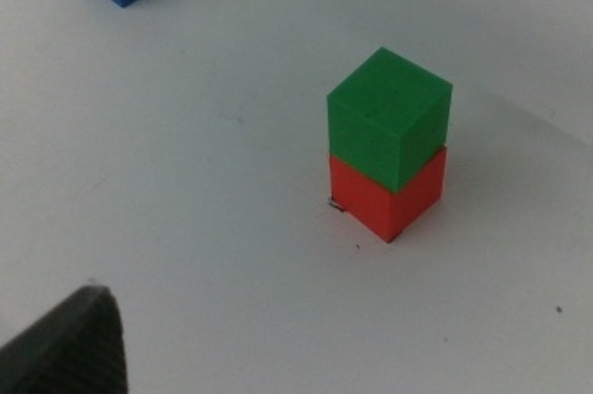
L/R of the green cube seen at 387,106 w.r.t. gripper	right
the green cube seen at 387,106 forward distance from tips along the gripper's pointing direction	0.306 m
